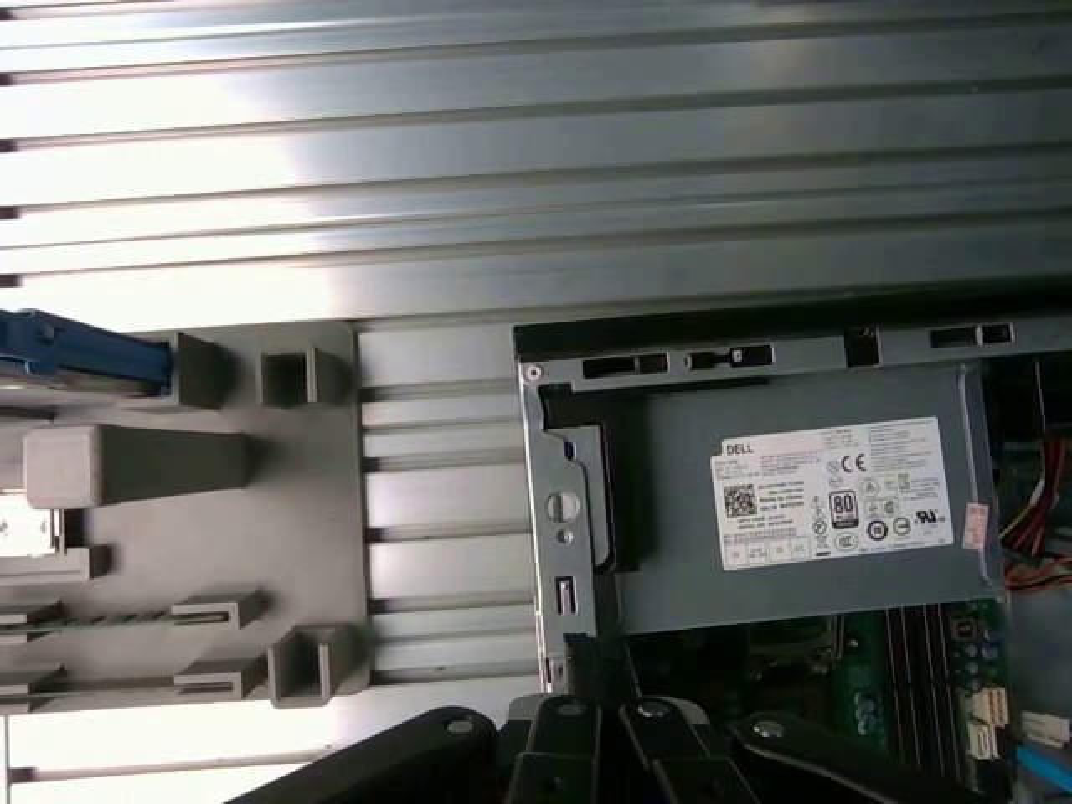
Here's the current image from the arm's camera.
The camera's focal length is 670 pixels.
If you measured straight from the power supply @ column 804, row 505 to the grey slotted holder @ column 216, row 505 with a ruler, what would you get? 30.4 centimeters
